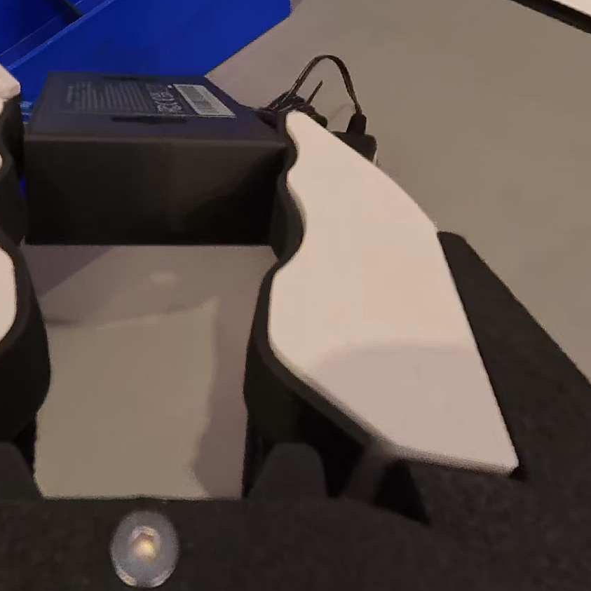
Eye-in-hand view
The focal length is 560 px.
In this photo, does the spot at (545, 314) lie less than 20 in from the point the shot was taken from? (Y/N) Y
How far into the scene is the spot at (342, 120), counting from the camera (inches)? 13.7
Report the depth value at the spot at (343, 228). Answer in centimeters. 9.5
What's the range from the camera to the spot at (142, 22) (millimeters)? 308
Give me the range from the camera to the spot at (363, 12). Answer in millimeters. 384
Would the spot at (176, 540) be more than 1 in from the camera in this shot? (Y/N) Y
